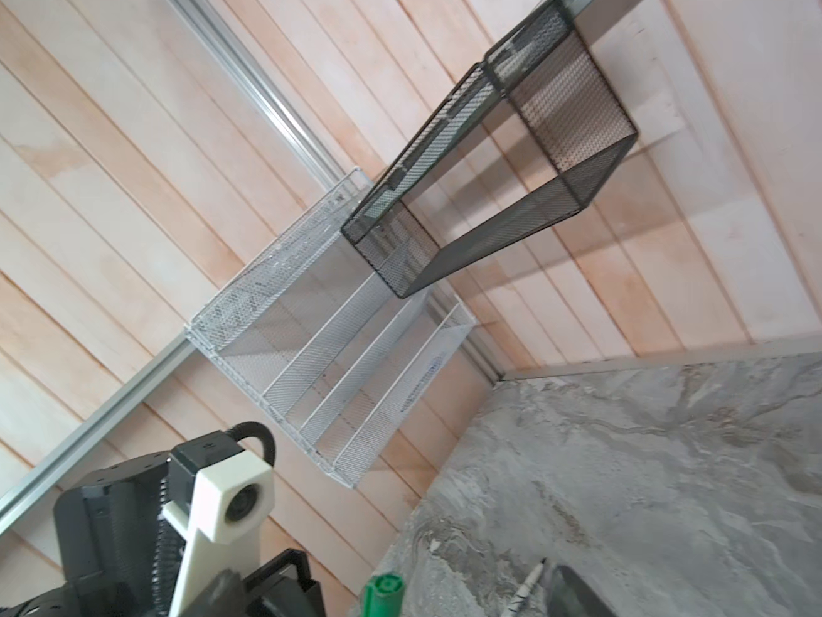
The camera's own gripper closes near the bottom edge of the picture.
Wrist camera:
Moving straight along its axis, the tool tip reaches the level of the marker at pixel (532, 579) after 23.4 centimeters.
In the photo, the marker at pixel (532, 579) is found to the right of the gripper.
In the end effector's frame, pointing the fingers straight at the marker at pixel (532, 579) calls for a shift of 13.9 centimeters right and 30.7 centimeters down.
